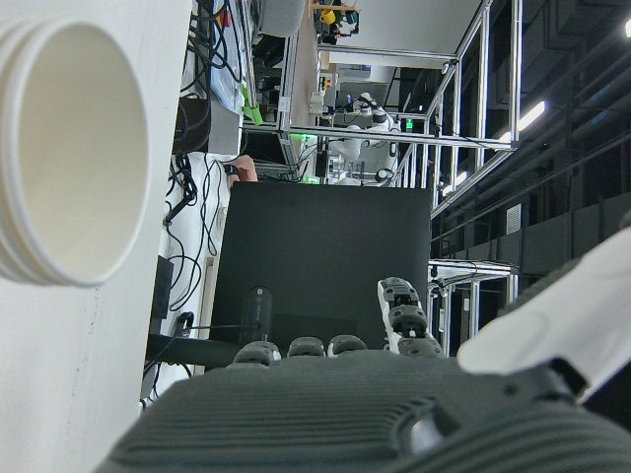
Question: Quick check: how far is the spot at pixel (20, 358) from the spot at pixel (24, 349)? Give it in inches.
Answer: 0.2 in.

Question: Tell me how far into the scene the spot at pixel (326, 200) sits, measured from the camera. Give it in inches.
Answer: 27.6 in.

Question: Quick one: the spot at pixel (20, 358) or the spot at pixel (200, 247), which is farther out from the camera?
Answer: The spot at pixel (200, 247).

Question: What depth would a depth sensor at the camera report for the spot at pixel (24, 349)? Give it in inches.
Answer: 11.7 in.

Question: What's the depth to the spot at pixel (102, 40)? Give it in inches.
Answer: 6.1 in.

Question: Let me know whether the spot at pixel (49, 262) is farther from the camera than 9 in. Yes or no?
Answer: No.

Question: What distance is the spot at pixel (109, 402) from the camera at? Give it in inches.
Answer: 16.6 in.

